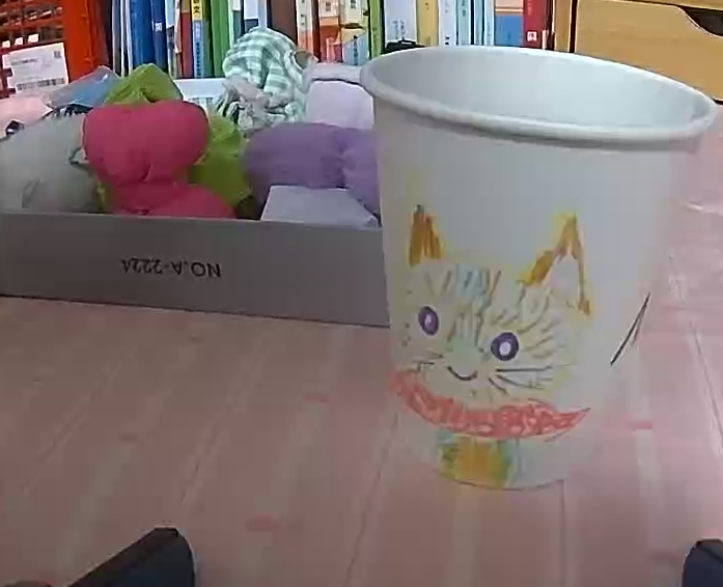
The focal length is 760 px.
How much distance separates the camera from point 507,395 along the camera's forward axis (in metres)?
0.157

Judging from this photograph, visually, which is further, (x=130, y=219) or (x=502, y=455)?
(x=130, y=219)

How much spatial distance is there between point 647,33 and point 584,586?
1.550 ft

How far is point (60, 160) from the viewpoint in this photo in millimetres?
268

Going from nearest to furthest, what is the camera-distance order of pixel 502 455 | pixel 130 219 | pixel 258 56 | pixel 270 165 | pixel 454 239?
pixel 454 239 → pixel 502 455 → pixel 130 219 → pixel 270 165 → pixel 258 56

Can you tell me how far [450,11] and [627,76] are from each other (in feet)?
1.479

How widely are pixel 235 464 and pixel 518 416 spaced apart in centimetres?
6.9

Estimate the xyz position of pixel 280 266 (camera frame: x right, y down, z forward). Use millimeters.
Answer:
(-24, -8, 232)

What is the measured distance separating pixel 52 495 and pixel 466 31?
517mm

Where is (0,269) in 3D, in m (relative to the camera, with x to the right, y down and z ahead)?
(-0.133, -0.011, 0.263)

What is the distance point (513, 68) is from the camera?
185 millimetres

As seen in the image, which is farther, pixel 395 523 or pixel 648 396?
pixel 648 396

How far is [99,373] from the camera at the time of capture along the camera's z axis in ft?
0.723

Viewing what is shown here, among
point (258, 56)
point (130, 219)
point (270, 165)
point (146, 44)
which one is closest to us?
point (130, 219)

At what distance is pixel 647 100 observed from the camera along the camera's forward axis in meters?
0.169

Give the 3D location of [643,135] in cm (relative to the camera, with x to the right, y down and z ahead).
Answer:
(4.8, -2.8, 12.5)

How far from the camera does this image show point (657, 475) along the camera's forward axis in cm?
17.1

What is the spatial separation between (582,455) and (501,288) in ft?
0.181

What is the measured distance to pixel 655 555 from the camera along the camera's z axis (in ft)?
0.488

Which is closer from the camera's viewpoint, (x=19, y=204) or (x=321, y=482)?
(x=321, y=482)

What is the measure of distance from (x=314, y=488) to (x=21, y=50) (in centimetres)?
57.6

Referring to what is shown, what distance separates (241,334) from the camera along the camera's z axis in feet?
0.770

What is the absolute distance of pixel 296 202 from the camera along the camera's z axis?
0.257 meters
